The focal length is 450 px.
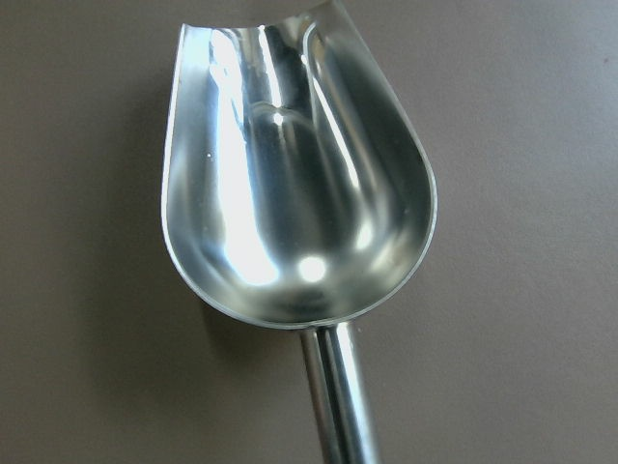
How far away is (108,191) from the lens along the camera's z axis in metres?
0.200

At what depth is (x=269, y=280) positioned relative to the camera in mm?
167

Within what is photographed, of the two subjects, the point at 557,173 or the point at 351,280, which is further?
the point at 557,173

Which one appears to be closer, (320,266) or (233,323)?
(320,266)

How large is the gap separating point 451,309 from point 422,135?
0.262 feet

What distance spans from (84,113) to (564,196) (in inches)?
8.79

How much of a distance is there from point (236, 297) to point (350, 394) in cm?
5.1

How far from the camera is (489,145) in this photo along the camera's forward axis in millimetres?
206

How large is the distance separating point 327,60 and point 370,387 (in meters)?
0.137

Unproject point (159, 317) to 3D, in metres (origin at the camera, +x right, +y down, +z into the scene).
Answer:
(-0.064, 0.037, 0.192)

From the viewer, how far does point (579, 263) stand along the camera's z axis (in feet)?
0.650

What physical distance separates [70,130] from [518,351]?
22.2cm

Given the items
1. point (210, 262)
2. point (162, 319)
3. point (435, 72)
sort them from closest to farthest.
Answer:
point (210, 262) → point (162, 319) → point (435, 72)

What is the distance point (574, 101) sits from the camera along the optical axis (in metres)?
0.211

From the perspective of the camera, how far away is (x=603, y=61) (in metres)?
0.214

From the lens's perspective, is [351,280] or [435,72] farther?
[435,72]

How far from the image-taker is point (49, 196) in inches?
7.85

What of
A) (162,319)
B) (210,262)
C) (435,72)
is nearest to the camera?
(210,262)

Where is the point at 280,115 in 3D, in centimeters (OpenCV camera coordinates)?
(-1.3, -4.9, 19.1)

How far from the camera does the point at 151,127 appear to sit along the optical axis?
0.674 feet

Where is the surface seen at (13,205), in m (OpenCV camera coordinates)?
(-0.132, -0.011, 0.199)

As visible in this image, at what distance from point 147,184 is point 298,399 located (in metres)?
0.115

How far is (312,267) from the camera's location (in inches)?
6.70
